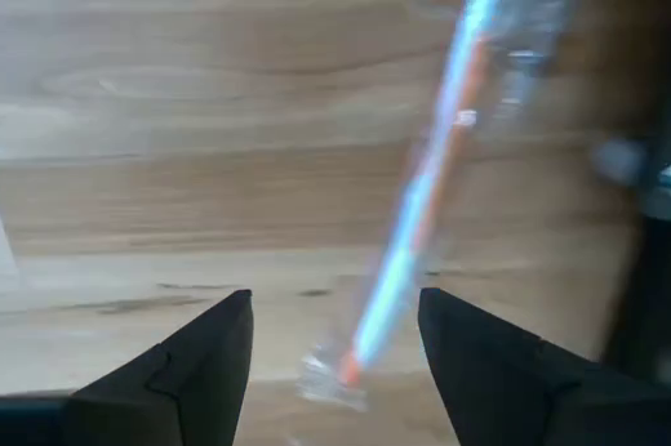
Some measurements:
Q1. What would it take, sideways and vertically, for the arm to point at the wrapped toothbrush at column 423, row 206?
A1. 2.8 cm right, 1.6 cm up

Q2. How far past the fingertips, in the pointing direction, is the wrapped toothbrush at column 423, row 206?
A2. 3.2 cm

